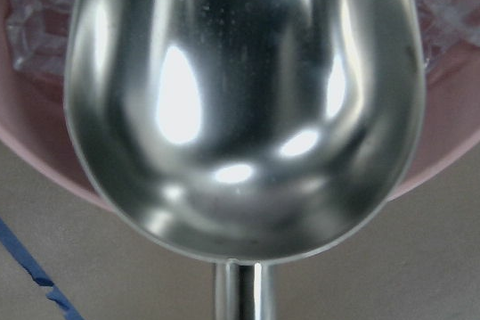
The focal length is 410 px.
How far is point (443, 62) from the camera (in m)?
0.148
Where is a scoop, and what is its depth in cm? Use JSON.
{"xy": [244, 108], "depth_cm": 11.6}
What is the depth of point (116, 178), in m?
0.119
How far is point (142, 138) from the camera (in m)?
0.118
